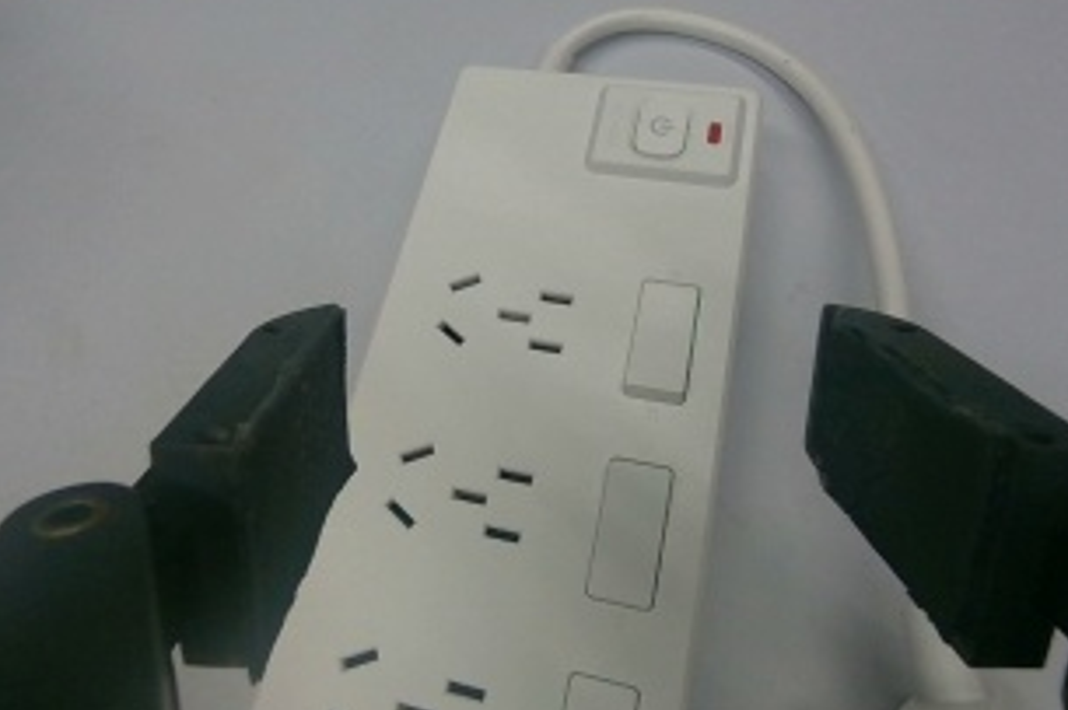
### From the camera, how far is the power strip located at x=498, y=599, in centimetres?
Depth: 15.6 cm.

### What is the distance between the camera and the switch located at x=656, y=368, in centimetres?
Depth: 17.2 cm.

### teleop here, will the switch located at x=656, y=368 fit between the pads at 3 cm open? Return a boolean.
true

